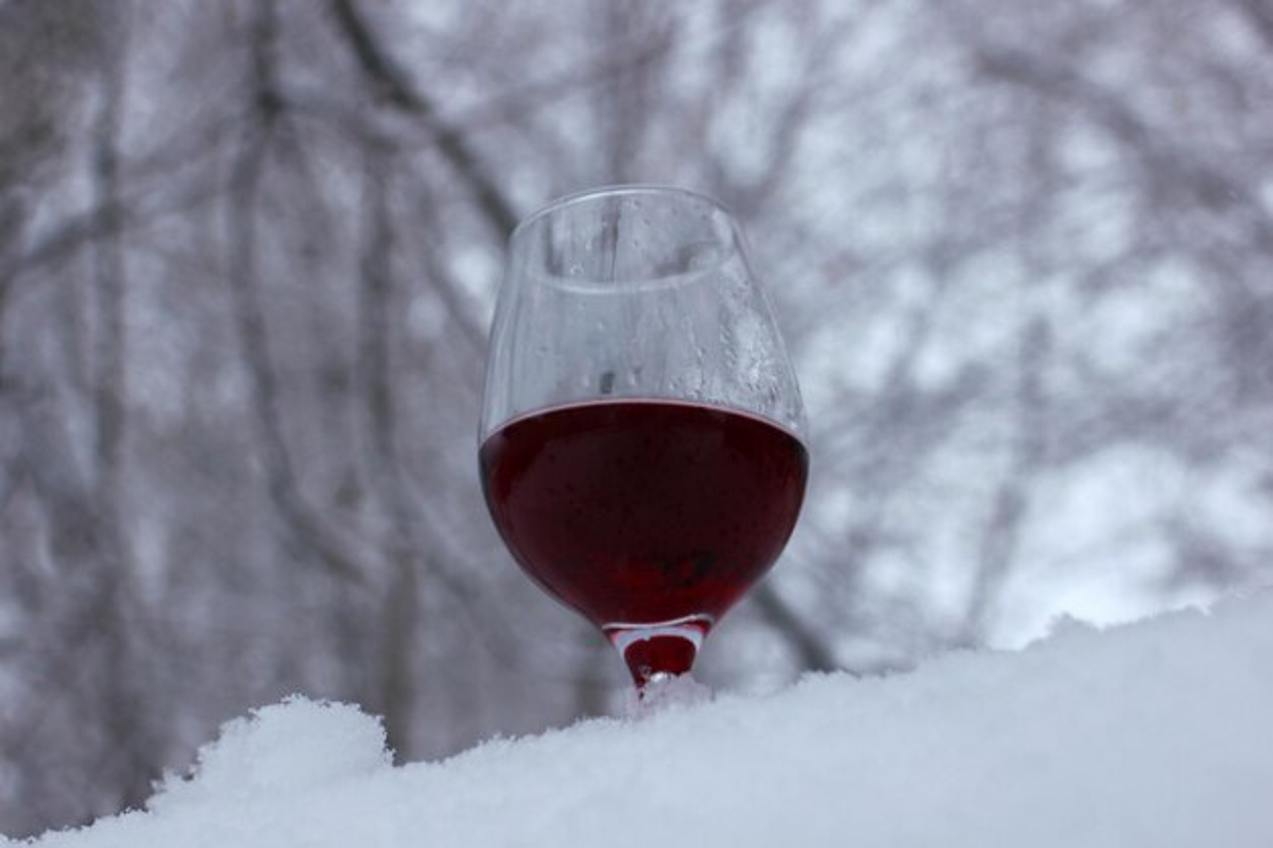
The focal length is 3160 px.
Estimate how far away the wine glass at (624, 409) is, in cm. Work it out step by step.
Endpoints: (643, 187), (643, 691)
Physical size ~ 11.8 cm
Size in pixels = 691 - 187 = 504 px
Depth = focal length * physical size / size in pixels = 3160 * 11.8 / 504 = 74.0 cm
